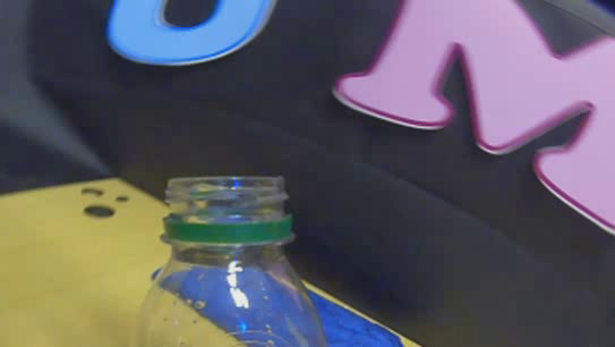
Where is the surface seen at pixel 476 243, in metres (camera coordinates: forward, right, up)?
(0.415, 0.206, -0.075)

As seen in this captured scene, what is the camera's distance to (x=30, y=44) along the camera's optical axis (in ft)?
1.913

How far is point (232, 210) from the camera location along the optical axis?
9.0cm

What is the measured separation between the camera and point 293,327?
90mm

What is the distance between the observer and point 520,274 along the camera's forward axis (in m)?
0.391

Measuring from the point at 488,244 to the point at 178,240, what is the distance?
411 millimetres

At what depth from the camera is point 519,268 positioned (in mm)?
392

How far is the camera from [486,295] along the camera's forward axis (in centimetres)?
41.5

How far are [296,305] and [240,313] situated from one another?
0.055ft

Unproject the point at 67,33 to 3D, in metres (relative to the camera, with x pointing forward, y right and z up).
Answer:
(0.591, -0.421, 0.366)

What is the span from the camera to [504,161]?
383 mm

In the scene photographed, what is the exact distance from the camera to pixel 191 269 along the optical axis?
0.087 meters

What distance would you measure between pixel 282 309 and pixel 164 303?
31 millimetres

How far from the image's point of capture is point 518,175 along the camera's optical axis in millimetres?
377

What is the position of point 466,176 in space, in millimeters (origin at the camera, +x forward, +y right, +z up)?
(409, 182, 10)

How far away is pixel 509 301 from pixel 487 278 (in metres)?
0.045

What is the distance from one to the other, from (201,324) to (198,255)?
0.78 inches
